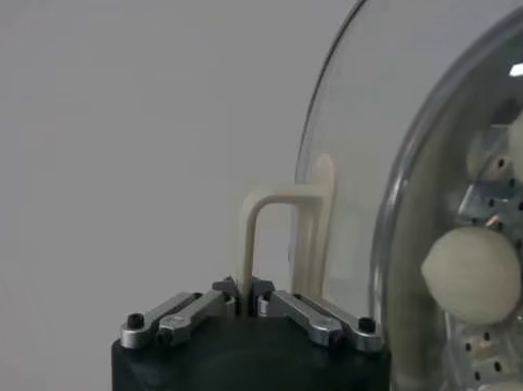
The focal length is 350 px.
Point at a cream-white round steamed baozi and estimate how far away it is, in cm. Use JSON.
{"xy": [471, 273], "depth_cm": 25.8}
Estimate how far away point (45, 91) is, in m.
0.506
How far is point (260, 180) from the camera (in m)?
0.518
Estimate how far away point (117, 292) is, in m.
0.543
